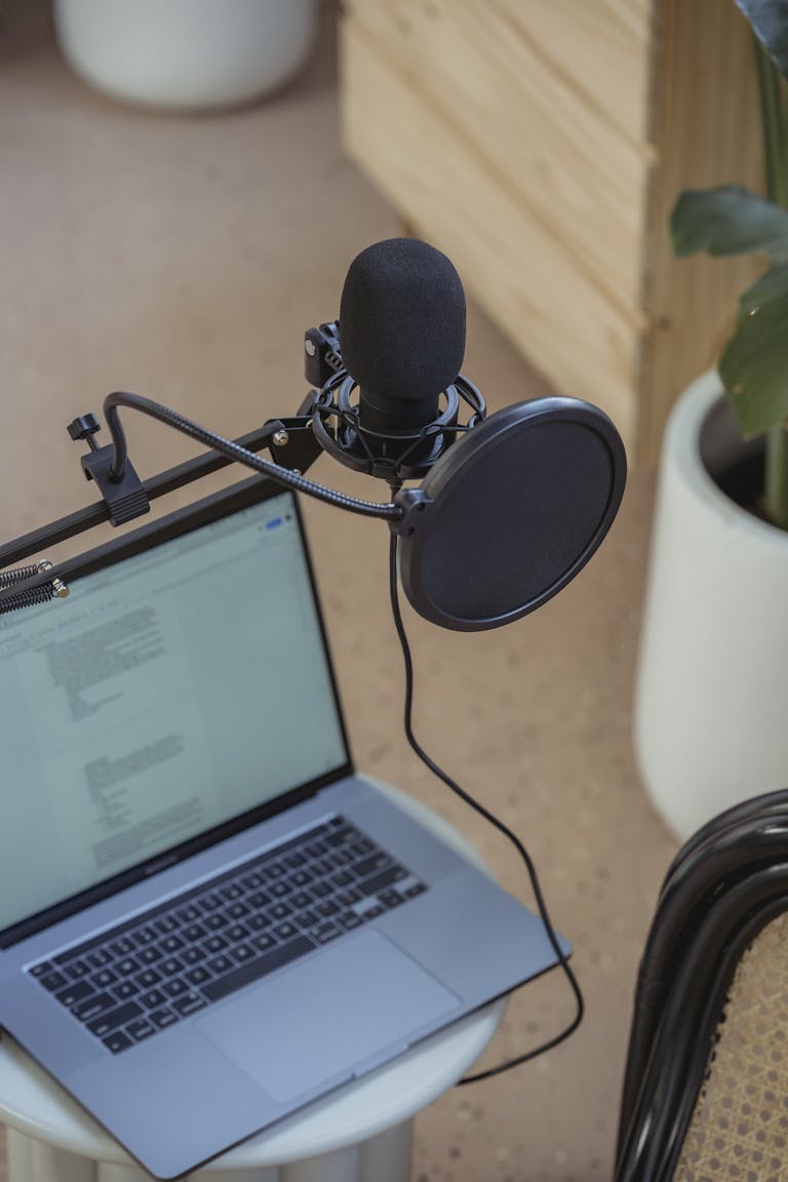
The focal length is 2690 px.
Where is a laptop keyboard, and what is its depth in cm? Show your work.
Position in the image: (226, 934)
Endpoints: (63, 1005), (392, 860)
Apparent size = sqrt((392 - 63)**2 + (1005 - 860)**2) = 360 px
True size ~ 25.5 cm
Distance from the camera = focal length * true size / apparent size = 2690 * 25.5 / 360 = 190.5 cm
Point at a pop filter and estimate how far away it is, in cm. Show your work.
Position in the image: (509, 513)
Endpoints: (418, 611), (606, 417)
Apparent size = sqrt((606 - 418)**2 + (611 - 417)**2) = 270 px
True size ~ 14.4 cm
Distance from the camera = focal length * true size / apparent size = 2690 * 14.4 / 270 = 143.5 cm
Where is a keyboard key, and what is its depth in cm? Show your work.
Position in the image: (258, 969)
Endpoints: (204, 995), (311, 941)
Apparent size = sqrt((311 - 204)**2 + (995 - 941)**2) = 120 px
True size ~ 8.3 cm
Distance from the camera = focal length * true size / apparent size = 2690 * 8.3 / 120 = 186.1 cm
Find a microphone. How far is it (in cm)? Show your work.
Position in the image: (400, 335)
Endpoints: (396, 438), (405, 238)
Apparent size = sqrt((405 - 396)**2 + (438 - 238)**2) = 200 px
True size ~ 10.6 cm
Distance from the camera = focal length * true size / apparent size = 2690 * 10.6 / 200 = 142.6 cm
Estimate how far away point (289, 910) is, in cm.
191.9
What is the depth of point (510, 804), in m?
2.744
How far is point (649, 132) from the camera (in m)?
2.716
